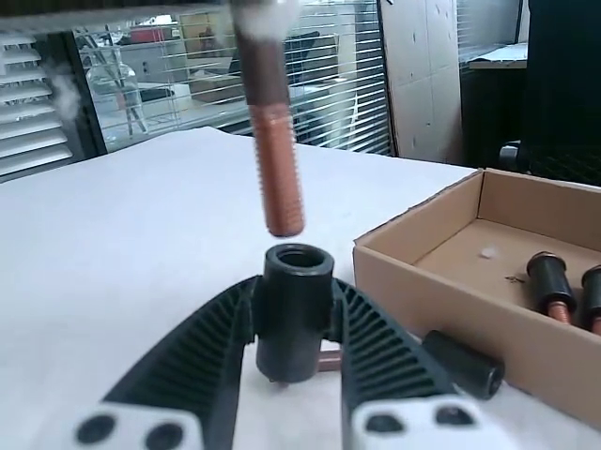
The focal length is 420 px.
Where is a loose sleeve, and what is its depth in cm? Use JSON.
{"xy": [463, 364], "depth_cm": 20.4}
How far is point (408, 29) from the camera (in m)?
1.55
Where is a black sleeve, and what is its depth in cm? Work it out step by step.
Pixel: (293, 305)
Edge pixels: (293, 243), (301, 380)
Size in pixels = sqrt((301 - 293)^2 + (380 - 243)^2) = 137 px
True size ≈ 4.1 cm
Distance from the camera = focal length * true size / size in pixels = 420 * 4.1 / 137 = 12.6 cm
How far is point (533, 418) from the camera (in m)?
0.19
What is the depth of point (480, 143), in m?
2.03
